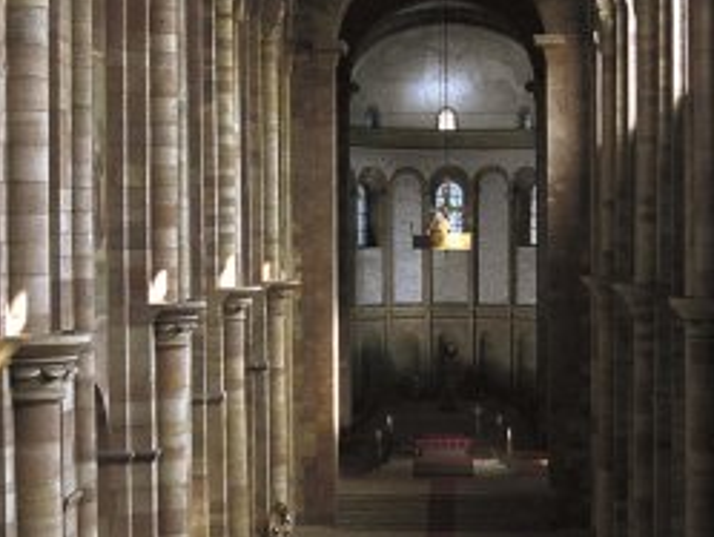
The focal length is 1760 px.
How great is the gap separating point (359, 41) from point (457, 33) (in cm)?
1072

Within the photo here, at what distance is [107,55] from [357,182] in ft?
159

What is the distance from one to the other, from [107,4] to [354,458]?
40319 mm

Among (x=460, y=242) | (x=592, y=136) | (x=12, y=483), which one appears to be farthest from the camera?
(x=460, y=242)

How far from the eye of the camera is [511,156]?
71222 mm

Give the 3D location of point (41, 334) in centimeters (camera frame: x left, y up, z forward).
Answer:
(303, -63, 1705)

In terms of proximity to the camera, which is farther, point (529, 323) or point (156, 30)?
point (529, 323)

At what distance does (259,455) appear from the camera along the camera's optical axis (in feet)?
144

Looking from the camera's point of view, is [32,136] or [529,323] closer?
[32,136]

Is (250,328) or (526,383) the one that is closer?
(250,328)

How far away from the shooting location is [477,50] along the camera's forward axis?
7271 cm

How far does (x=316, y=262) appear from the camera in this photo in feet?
176

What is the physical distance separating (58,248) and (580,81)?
33.0 metres

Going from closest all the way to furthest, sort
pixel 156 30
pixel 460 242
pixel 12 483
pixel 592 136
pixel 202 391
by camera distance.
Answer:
pixel 12 483 → pixel 156 30 → pixel 202 391 → pixel 592 136 → pixel 460 242

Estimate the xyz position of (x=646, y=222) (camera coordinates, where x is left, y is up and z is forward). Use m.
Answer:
(-5.61, 0.89, 33.89)

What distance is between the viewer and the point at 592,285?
45.1 m

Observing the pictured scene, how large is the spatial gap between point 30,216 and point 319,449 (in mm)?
35716

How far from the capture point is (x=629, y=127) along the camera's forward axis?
38.5 metres

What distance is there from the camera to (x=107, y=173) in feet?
76.5

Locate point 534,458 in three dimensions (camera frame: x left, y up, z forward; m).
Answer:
(-6.18, -6.57, 61.01)

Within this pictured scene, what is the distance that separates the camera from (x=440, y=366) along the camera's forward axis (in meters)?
72.5

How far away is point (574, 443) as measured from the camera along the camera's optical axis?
2029 inches

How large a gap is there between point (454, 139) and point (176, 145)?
45.5m
